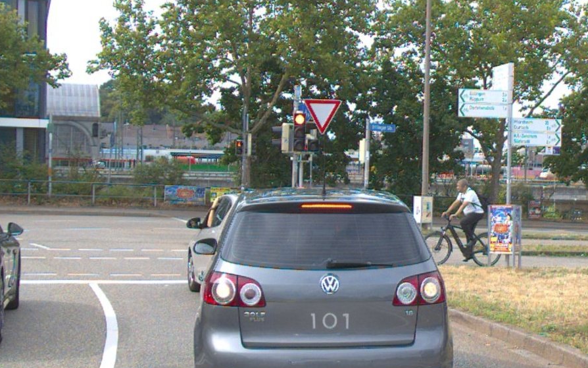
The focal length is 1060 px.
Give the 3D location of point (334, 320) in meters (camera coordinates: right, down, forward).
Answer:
(0.26, 0.82, 6.74)

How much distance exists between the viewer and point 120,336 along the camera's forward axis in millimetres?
11462

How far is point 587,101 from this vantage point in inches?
1950

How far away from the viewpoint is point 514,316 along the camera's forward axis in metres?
11.6

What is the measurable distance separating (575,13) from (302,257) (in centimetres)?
4132

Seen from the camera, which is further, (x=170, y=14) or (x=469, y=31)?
(x=469, y=31)

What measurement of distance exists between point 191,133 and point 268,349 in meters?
43.0

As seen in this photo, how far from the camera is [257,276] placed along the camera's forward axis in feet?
21.8

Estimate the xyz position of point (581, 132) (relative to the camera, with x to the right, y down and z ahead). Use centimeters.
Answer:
(1376, -237, 4999)

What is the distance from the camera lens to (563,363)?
31.4 feet

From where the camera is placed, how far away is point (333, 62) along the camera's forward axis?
43799 millimetres

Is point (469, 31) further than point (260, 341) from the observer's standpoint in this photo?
Yes

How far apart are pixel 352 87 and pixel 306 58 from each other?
3570 millimetres

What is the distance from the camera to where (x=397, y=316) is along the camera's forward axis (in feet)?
21.8

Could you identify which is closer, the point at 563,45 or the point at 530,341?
the point at 530,341

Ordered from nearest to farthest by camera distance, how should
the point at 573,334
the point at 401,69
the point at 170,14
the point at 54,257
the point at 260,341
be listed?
the point at 260,341, the point at 573,334, the point at 54,257, the point at 170,14, the point at 401,69

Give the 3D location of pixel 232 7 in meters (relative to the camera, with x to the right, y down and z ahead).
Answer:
(-2.46, -6.83, 43.96)

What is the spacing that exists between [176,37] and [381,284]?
40820 mm

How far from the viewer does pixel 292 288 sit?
21.8ft

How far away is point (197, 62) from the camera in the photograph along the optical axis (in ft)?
145

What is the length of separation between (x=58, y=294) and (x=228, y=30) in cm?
2947

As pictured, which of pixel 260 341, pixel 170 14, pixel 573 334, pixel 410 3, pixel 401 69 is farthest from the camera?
pixel 401 69

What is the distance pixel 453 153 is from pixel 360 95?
5000 mm
